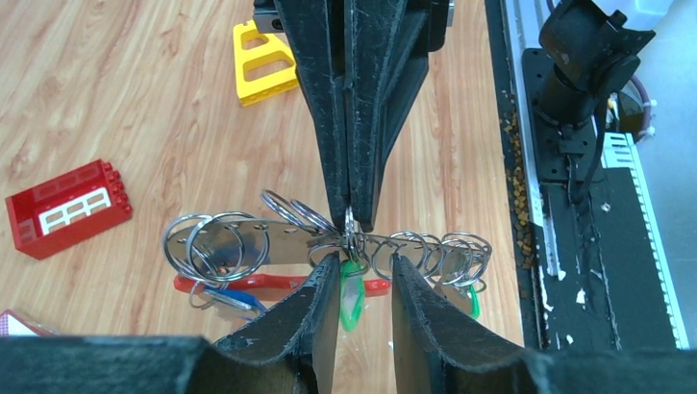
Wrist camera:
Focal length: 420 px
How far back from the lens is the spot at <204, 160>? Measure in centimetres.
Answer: ~48.4 cm
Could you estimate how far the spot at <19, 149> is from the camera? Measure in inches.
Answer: ~19.9 in
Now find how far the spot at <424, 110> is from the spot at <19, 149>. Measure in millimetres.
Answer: ~479 mm
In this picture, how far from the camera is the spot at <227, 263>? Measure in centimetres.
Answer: ~15.0 cm
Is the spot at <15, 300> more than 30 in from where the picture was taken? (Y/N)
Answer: N
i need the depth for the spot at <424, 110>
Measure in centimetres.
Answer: ~50.5 cm
